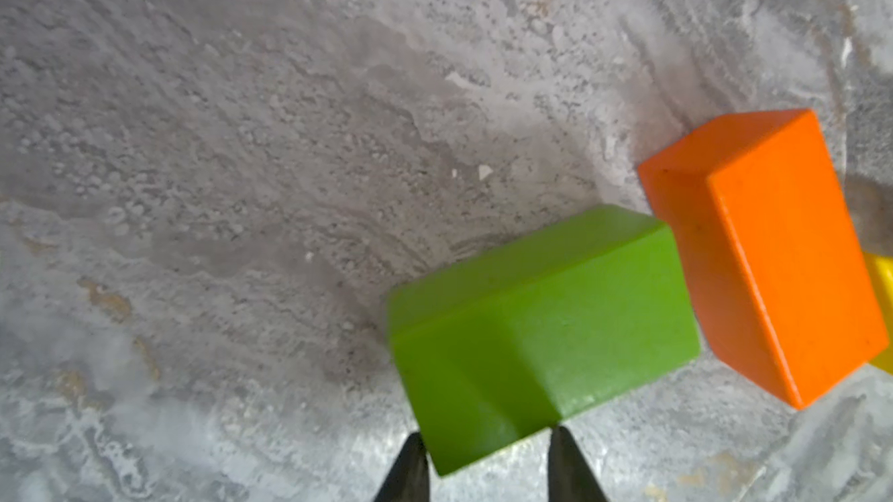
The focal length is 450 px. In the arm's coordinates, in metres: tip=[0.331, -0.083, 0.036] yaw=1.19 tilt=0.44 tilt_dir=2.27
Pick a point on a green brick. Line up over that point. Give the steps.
Green brick: at (537, 328)
Spot straight below the gripper: (488, 446)
Gap right in the picture ≈ 0.008 m
Gap up in the picture ≈ 0.025 m
Picture right, in the arm's axes = (cos(yaw), sin(yaw)) = (cos(1.19), sin(1.19)) = (0.372, 0.928)
Picture up, in the arm's axes = (-sin(yaw), cos(yaw)) = (-0.928, 0.372)
Move = gap right × picture right + gap up × picture up = 0.008 × (0.372, 0.928) + 0.025 × (-0.928, 0.372) = (-0.020, 0.017) m
New position = tip + move = (0.331, -0.083) + (-0.020, 0.017) = (0.311, -0.066) m
Length of the move = √((-0.020)² + 0.017²) = 0.026 m
Lined up to begin with (within 0.02 m)? 0.026 ≥ 0.02, so no
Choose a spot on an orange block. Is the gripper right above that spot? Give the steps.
Orange block: at (743, 186)
Spot straight below the gripper: (488, 446)
Gap right in the picture ≈ 0.052 m
Gap up in the picture ≈ 0.051 m
Picture right, in the arm's axes = (cos(yaw), sin(yaw)) = (cos(1.19), sin(1.19)) = (0.372, 0.928)
Picture up, in the arm's axes = (-sin(yaw), cos(yaw)) = (-0.928, 0.372)
Move = gap right × picture right + gap up × picture up = 0.052 × (0.372, 0.928) + 0.051 × (-0.928, 0.372) = (-0.028, 0.067) m
New position = tip + move = (0.331, -0.083) + (-0.028, 0.067) = (0.303, -0.016) m
Length of the move = √((-0.028)² + 0.067²) = 0.073 m
Lined up (within 0.02 m)? 0.073 ≥ 0.02, so no
